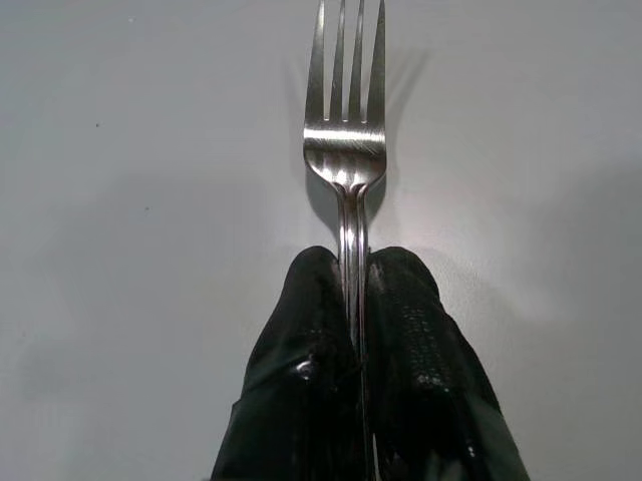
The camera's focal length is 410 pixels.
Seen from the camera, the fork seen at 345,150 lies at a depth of 11.2 cm.
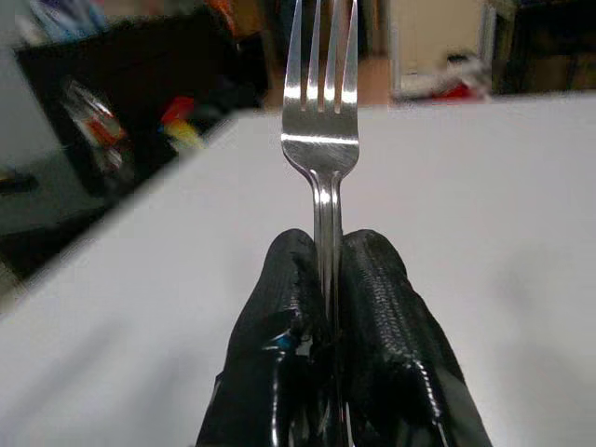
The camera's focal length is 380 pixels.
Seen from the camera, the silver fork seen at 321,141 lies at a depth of 11.7 cm.
